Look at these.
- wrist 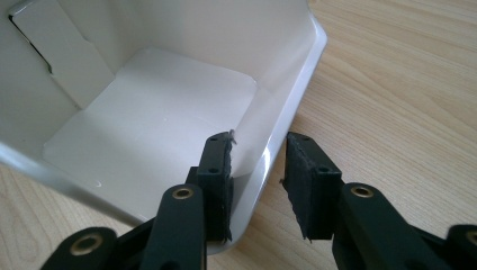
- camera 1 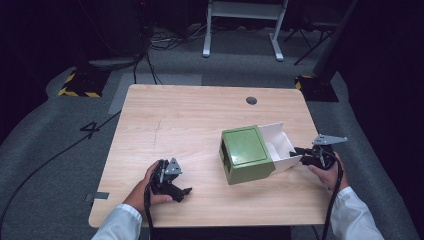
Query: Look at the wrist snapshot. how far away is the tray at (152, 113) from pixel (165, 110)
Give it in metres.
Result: 0.009m
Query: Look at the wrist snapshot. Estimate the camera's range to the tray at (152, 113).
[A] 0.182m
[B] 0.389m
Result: A
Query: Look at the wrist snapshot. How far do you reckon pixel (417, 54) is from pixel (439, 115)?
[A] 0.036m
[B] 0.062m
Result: B
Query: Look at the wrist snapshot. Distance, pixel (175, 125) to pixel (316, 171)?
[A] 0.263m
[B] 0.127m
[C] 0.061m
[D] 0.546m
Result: B
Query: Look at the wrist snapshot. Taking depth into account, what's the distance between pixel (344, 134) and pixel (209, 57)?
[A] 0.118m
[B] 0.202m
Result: A
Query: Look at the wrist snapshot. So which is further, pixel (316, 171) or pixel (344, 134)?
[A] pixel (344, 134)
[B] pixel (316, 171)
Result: A
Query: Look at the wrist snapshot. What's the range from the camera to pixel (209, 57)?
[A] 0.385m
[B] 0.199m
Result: B
